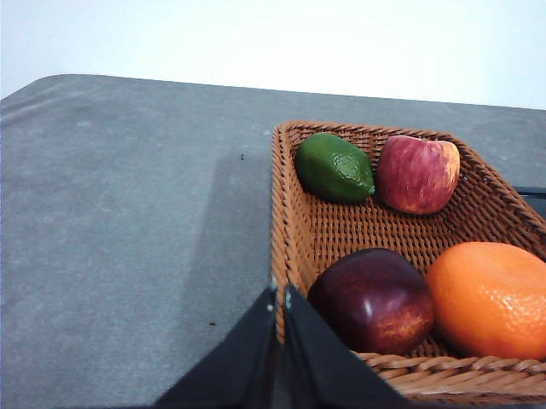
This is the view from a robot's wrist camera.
> Would cropping away the right half of this picture keep the dark purple fruit located at (370, 296) in view?
no
> Which image half, left or right, should the arm drop a lid in so it is on the other side from the red apple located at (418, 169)?
left
> A vertical partition drawn in the image halfway between the green fruit located at (333, 168) and the red apple splits the picture in two. Which part holds the green fruit located at (333, 168): right or left?
left
> Bucketing x into two bins where bin 0 is the right half, which does the dark purple fruit located at (370, 296) fall in, column 1 or column 0?
column 0
